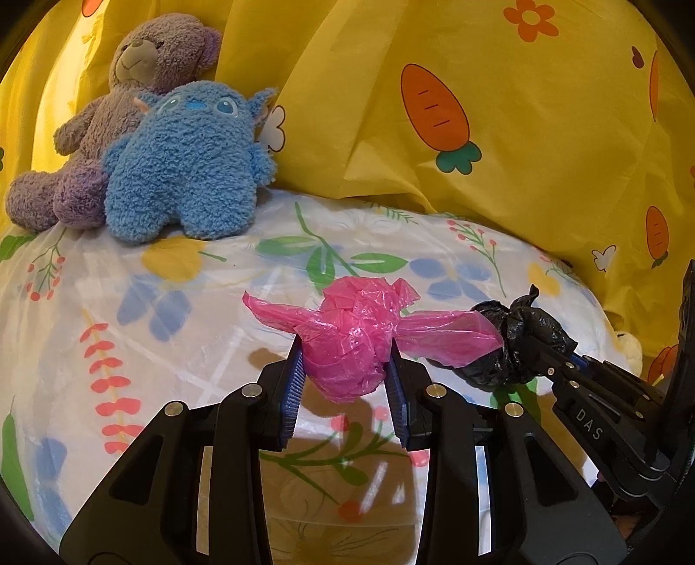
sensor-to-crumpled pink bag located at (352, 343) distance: 9.4 cm
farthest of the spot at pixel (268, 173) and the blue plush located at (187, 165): the spot at pixel (268, 173)
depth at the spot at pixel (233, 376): 14.3 cm
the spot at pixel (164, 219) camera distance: 21.0 cm
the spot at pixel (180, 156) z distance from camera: 19.1 cm
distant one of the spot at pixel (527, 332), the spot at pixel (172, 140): the spot at pixel (172, 140)
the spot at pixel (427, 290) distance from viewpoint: 24.3 cm
